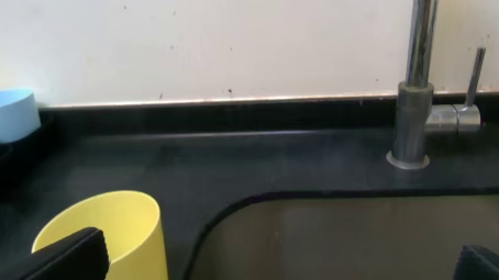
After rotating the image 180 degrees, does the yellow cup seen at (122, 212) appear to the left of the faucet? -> no
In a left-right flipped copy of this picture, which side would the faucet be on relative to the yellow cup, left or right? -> left
